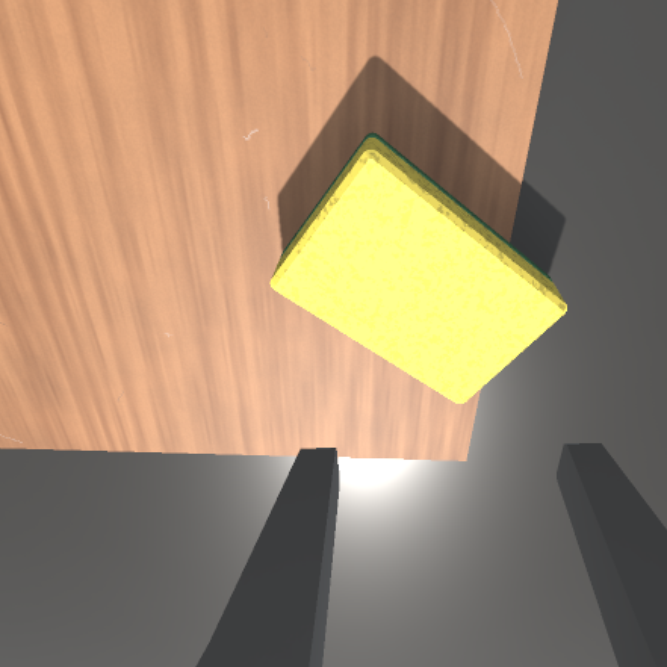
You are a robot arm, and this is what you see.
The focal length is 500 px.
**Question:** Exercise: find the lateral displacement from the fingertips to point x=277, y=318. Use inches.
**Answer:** left by 2.2 inches

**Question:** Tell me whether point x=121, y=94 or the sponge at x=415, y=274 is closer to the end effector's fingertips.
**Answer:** the sponge at x=415, y=274

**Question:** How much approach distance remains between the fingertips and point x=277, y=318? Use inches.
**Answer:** about 4.1 inches

